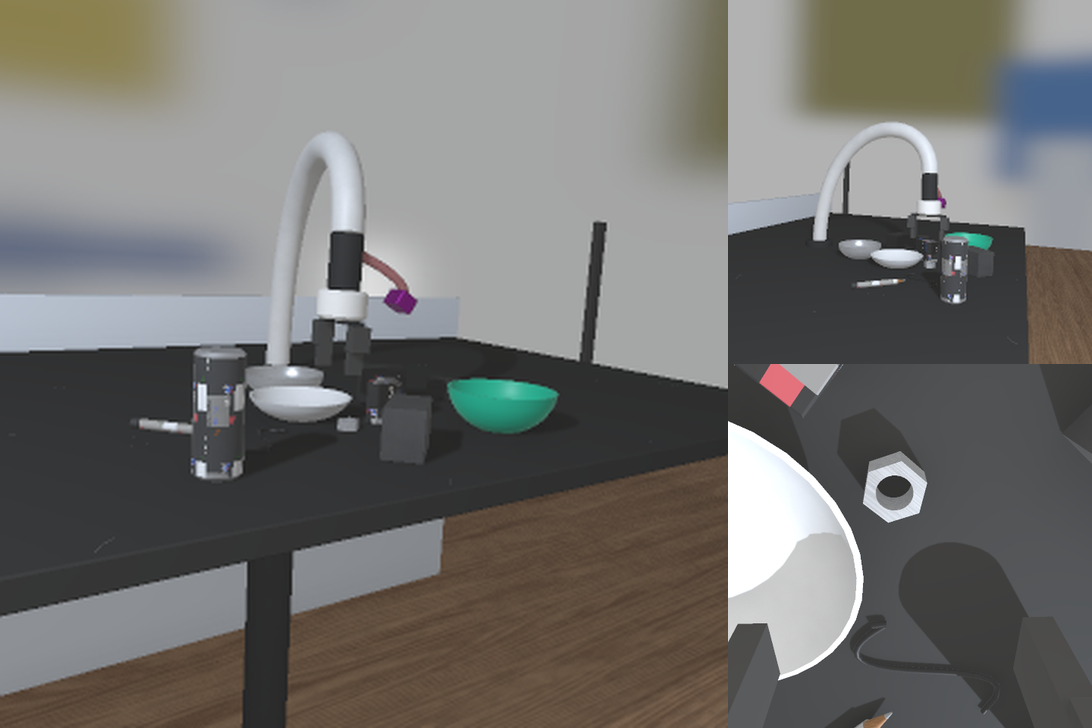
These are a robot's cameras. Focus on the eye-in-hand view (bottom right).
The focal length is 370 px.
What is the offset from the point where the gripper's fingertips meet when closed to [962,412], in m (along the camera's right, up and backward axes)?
(0.027, 0.087, -0.044)

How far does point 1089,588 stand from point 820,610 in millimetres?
151

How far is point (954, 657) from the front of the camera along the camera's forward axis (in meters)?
0.240

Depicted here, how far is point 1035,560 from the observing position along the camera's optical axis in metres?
0.203

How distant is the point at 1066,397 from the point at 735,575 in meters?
0.178

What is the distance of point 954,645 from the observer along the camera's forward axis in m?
0.234

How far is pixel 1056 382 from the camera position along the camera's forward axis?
15.5cm

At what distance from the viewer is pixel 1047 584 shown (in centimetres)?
21.2

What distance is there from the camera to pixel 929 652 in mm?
236

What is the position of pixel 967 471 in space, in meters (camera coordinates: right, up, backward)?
(0.026, 0.035, -0.173)

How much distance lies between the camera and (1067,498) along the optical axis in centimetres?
18.4

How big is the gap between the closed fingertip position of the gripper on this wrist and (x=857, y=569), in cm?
5.5

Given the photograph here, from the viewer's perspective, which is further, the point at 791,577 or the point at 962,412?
the point at 791,577

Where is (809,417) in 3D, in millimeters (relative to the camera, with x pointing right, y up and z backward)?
(-43, 54, -156)

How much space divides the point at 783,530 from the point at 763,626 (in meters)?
0.082

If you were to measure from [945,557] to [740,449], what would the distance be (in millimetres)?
111

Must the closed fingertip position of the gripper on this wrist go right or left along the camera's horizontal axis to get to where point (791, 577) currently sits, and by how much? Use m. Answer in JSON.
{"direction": "left", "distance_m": 0.058}

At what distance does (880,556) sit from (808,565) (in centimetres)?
3.7

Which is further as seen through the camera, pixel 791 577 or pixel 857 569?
pixel 791 577

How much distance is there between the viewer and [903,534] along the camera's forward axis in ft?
0.621

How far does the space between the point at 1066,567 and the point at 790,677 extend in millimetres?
184

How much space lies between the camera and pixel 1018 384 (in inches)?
6.08

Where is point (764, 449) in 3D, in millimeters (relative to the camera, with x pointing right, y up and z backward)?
(-53, 35, -133)
